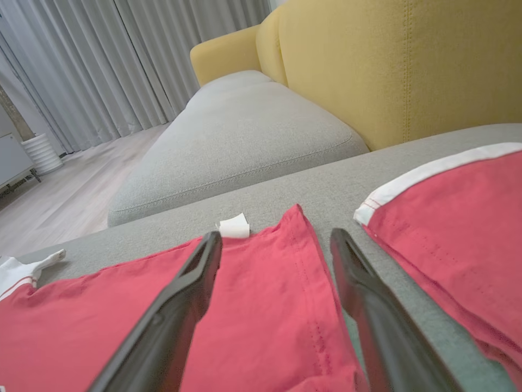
Give the 3D distance separating the yellow armchair @ (413, 65) and the spot at pixel (364, 223). No need to be exact. Use a full sentence.
The real-world distance between the yellow armchair @ (413, 65) and the spot at pixel (364, 223) is approximately 0.36 metres.
Please compute the straight-line distance between the spot at pixel (385, 80) and the spot at pixel (225, 309). No need to be exact. Use a full sentence.
Going straight from the spot at pixel (385, 80) to the spot at pixel (225, 309) covers 0.46 metres.
Quick one: depth of the yellow armchair @ (413, 65)? No need to be exact. Use a full sentence.
The camera is separated from the yellow armchair @ (413, 65) by 0.42 metres.
